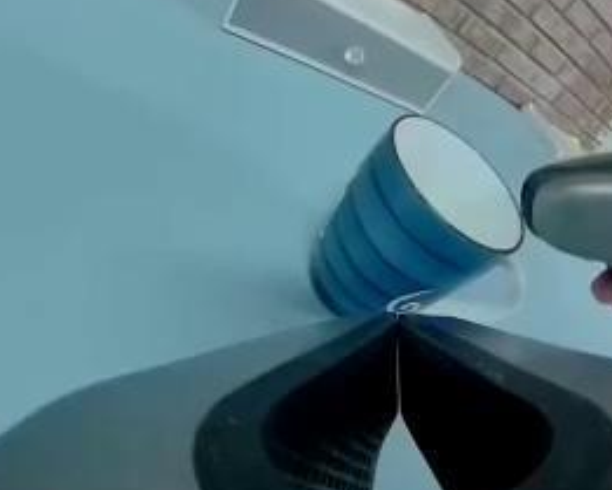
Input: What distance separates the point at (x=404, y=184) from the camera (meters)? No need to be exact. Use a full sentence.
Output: The point at (x=404, y=184) appears at a camera distance of 0.12 meters.
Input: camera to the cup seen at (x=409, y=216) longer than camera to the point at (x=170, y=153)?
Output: no
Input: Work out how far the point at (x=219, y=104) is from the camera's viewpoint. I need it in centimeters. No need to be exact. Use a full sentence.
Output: Looking through the camera, the point at (x=219, y=104) is about 23 centimeters away.
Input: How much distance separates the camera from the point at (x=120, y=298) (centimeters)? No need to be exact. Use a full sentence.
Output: The point at (x=120, y=298) appears at a camera distance of 15 centimeters.
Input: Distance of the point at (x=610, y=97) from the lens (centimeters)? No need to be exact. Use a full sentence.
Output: Seen from the camera, the point at (x=610, y=97) lies at a depth of 65 centimeters.
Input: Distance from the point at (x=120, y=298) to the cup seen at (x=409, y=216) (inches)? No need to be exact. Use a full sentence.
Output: Going straight from the cup seen at (x=409, y=216) to the point at (x=120, y=298) covers 5 inches.
